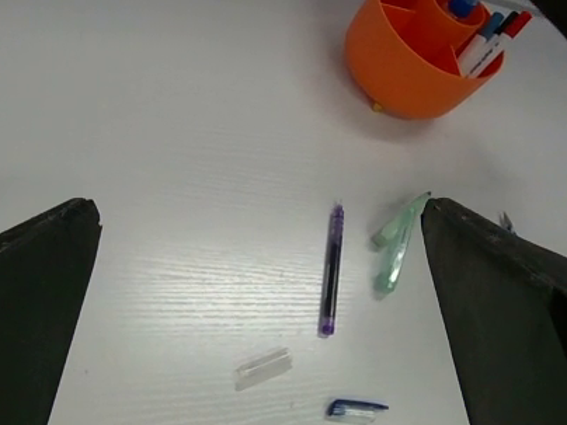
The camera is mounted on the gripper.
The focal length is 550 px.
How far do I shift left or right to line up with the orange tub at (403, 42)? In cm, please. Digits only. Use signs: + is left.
-11.8

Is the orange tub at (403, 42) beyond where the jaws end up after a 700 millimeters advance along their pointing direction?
no

